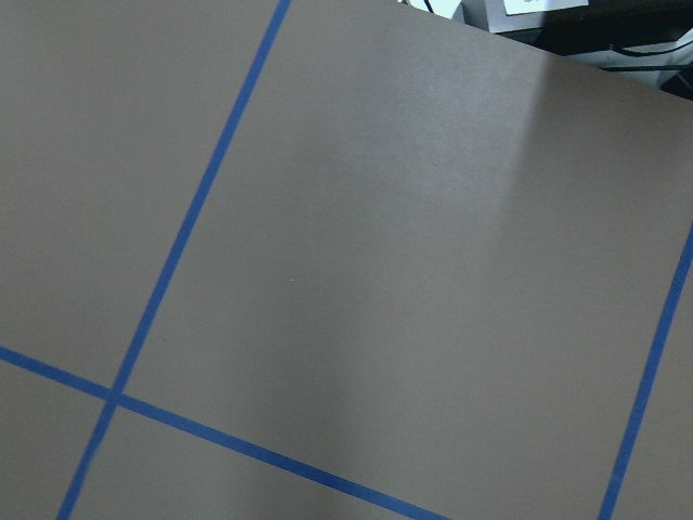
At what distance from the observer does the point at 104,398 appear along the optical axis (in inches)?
16.07

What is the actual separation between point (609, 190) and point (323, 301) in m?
0.26

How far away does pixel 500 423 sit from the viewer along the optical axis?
1.323 feet

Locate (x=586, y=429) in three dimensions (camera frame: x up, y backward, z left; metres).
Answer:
(-0.138, -0.402, -0.193)

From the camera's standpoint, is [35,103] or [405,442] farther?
[35,103]

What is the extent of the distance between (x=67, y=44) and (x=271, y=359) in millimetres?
331

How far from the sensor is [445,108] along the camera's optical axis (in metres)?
0.43

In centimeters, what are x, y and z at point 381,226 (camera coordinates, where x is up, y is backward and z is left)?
(2.6, -42.1, -2.9)

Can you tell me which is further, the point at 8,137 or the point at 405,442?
the point at 8,137

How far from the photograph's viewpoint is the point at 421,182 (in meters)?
0.42

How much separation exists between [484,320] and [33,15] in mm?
478

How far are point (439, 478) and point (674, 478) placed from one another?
0.617 ft

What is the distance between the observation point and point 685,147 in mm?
426

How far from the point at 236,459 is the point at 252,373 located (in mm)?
70

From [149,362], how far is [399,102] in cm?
30.4

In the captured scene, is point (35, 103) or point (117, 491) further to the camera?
point (35, 103)

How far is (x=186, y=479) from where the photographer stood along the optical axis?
40.1cm

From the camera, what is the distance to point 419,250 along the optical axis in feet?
1.37

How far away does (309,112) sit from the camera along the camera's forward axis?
433 mm

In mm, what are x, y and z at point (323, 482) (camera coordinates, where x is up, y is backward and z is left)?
(-180, -400, 19)

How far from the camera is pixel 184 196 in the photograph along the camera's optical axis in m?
0.43
